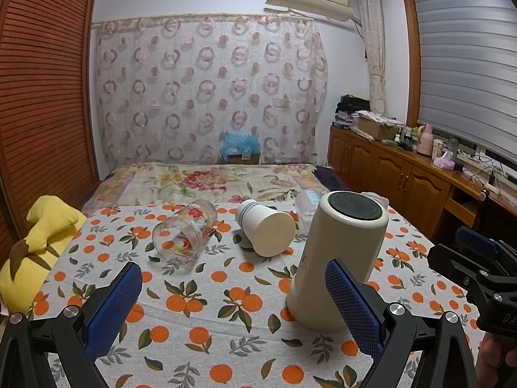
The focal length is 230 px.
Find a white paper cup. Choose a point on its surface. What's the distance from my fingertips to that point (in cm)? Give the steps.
Where the fingertips would meet: pixel (234, 257), depth: about 13.1 cm
White paper cup: pixel (270, 229), depth: about 30.8 cm
Forward = object depth - fingertip depth = 30.8 - 13.1 = 17.7 cm
Right of the fingertips: about 5.0 cm
Down from the fingertips: about 0.9 cm
Straight-line distance = sqrt(forward^2 + right^2 + down^2) = sqrt(17.7^2 + 5.0^2 + 0.9^2) = 18.4 cm
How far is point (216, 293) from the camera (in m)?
0.261
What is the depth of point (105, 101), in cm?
183.2
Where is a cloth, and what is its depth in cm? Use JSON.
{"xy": [137, 184], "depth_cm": 116.4}
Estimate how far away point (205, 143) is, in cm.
217.4
